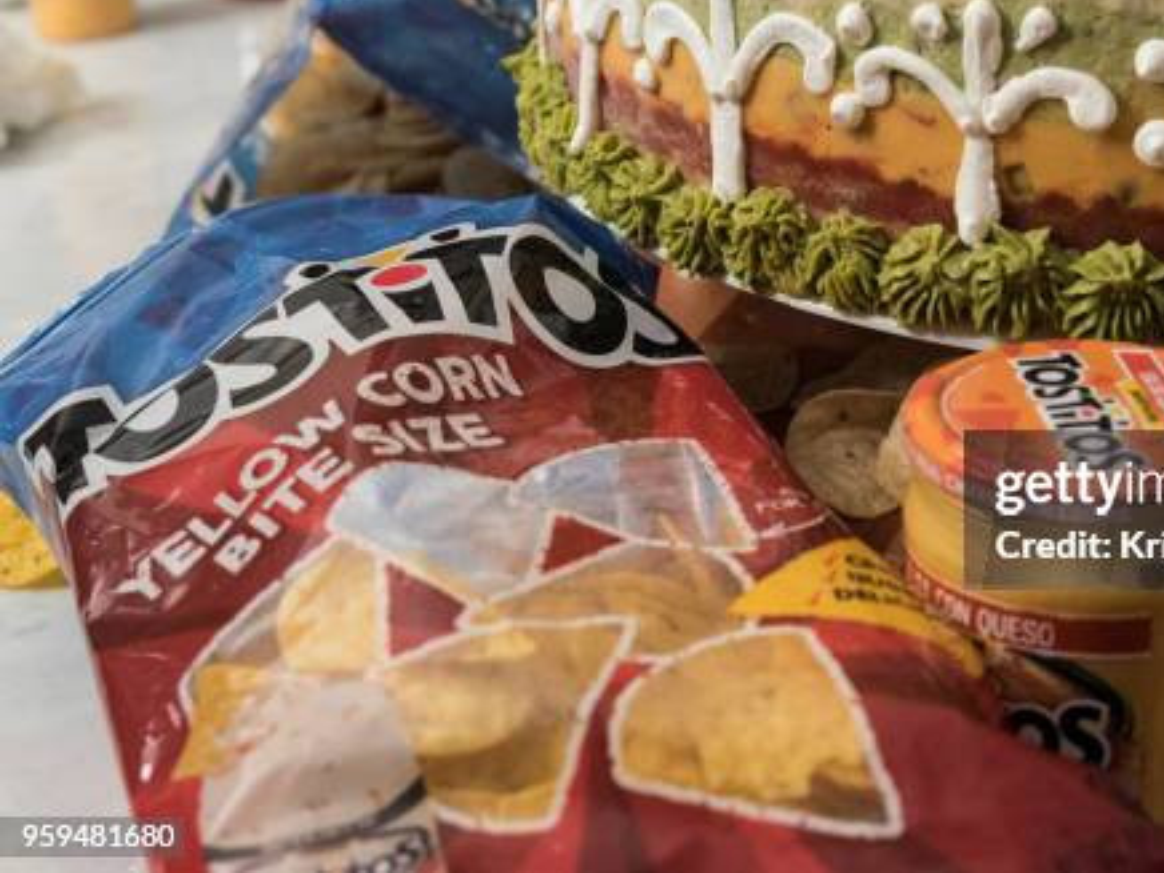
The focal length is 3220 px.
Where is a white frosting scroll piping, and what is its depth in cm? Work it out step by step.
Pixel: (978, 105)
Opposite edges: (852, 84), (1106, 126)
Size in the image = √((1106 - 852)² + (126 - 84)²) = 257 px
Actual size ≈ 6.4 cm
Distance = focal length · actual size / size in the image = 3220 · 6.4 / 257 = 80.2 cm
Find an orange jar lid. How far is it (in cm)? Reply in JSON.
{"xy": [1071, 399], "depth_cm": 73.2}
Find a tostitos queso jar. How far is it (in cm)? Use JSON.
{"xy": [1098, 636], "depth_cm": 71.1}
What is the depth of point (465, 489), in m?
0.738
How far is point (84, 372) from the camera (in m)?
0.795
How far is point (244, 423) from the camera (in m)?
0.756
